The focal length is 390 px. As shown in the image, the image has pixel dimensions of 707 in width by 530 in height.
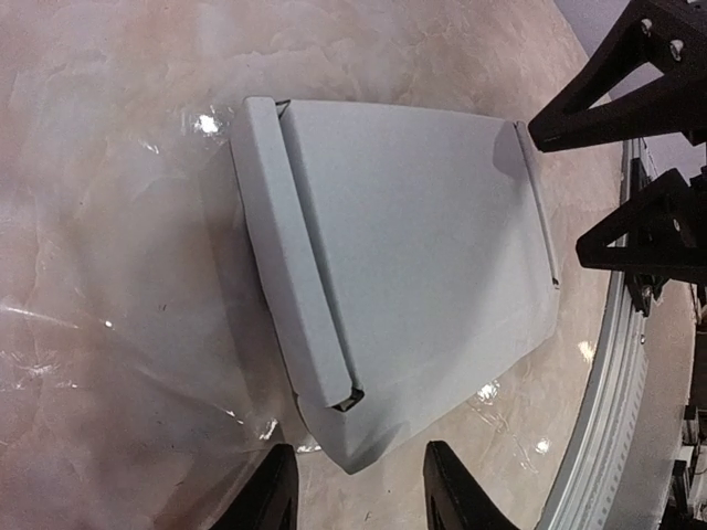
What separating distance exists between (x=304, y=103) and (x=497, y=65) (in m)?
0.175

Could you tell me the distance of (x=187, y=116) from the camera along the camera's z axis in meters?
0.104

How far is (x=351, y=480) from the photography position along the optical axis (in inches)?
4.82

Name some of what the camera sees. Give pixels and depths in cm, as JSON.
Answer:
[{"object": "paper box", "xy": [409, 254], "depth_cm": 11.2}, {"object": "tabletop", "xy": [112, 166], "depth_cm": 9.1}]

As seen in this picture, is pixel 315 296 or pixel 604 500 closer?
pixel 315 296

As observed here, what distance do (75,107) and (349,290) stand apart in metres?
0.094

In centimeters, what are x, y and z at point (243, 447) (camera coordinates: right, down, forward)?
(-3.3, 5.3, 10.3)

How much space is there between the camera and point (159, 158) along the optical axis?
0.099 m

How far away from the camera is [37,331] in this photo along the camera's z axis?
0.246ft

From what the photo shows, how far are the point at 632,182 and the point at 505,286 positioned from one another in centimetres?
35.4

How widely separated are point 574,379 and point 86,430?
0.861 feet

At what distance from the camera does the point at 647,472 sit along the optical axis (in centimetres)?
34.8

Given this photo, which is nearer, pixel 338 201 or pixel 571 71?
pixel 338 201

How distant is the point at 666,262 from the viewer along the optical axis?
13.2cm

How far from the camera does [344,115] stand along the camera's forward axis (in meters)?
0.106

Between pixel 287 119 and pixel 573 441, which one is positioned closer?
pixel 287 119

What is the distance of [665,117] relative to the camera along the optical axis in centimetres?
8.7

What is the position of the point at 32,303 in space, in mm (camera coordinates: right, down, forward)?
(-82, 9, 75)
